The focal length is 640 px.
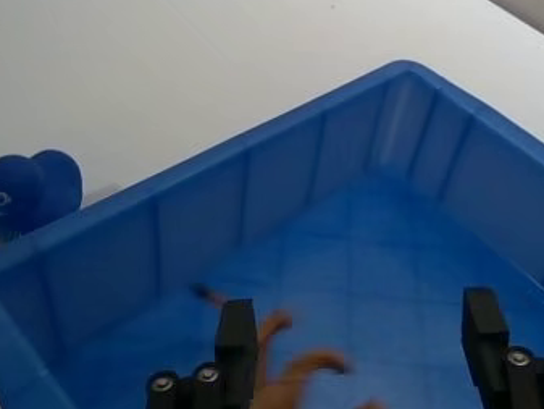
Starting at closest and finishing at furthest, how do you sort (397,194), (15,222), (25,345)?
(25,345) → (15,222) → (397,194)

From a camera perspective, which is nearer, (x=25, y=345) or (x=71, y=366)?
(x=25, y=345)

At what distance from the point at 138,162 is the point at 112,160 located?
1.4 cm

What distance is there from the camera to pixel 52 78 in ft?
1.351

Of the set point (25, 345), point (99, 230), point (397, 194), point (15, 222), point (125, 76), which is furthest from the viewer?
point (125, 76)

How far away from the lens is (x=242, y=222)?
309 mm

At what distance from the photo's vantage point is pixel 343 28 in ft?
1.612

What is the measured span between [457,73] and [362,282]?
0.734 feet

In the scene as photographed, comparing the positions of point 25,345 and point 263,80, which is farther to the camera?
point 263,80

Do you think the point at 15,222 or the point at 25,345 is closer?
the point at 25,345

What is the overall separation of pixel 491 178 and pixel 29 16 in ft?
1.092

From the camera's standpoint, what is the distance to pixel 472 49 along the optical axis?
49.1 centimetres

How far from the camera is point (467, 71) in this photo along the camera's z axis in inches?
18.50

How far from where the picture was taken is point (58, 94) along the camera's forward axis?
403 millimetres

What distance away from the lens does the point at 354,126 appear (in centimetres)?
32.8

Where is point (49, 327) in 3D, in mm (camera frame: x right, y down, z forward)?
(-85, 47, 258)

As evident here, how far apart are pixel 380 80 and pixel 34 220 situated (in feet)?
0.588

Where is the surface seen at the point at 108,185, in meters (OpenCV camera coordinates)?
(-0.087, -0.011, 0.356)

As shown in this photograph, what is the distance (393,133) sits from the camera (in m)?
0.356

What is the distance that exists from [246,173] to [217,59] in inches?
7.32

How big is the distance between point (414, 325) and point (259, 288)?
7.7cm

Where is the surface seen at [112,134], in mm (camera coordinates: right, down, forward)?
(-93, -42, 384)

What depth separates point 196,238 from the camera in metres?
0.290
